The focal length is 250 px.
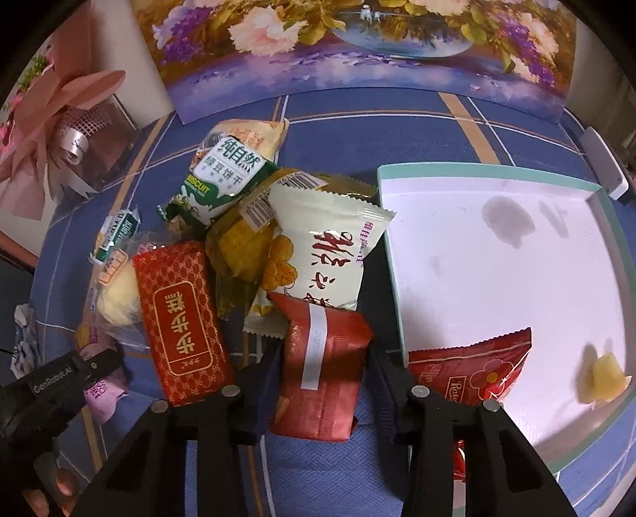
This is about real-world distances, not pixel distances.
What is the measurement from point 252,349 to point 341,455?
0.089 m

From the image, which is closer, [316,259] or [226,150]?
[316,259]

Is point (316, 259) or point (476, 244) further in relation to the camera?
point (476, 244)

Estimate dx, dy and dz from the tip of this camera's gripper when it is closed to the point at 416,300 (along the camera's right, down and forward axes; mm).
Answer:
(57, -23, 13)

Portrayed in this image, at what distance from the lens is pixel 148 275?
14.2 cm

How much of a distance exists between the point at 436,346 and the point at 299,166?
17.3cm

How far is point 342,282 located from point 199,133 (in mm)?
277

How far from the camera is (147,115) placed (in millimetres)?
281

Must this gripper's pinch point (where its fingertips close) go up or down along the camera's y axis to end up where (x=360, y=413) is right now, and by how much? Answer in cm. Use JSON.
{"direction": "down", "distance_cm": 4.4}

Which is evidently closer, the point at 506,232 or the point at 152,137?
the point at 506,232

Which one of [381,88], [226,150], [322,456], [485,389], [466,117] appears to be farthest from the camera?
[381,88]

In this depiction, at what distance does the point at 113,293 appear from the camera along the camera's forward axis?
0.418ft

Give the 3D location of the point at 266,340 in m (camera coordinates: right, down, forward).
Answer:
(-0.035, 0.039, 0.150)

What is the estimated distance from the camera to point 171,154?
0.780 feet

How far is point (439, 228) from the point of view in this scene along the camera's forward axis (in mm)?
155

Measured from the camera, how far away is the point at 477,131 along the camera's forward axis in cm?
18.6

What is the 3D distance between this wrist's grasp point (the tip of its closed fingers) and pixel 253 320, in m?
0.044

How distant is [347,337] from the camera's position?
10.5cm

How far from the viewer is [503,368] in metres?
0.082

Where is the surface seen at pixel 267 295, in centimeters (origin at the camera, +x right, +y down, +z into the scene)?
(-2.8, 0.8, 12.4)

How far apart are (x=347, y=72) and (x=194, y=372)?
332 millimetres

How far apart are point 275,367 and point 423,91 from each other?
0.329 m

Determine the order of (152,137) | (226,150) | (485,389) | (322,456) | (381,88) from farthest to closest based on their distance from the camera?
(152,137) → (381,88) → (226,150) → (322,456) → (485,389)

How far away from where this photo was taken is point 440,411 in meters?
0.063

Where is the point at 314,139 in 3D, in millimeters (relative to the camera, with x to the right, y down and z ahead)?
(-7, -130, 202)

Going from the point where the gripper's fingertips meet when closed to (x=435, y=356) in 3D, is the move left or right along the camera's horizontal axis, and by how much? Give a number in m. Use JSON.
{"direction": "right", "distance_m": 0.060}

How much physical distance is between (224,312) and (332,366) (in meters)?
0.073
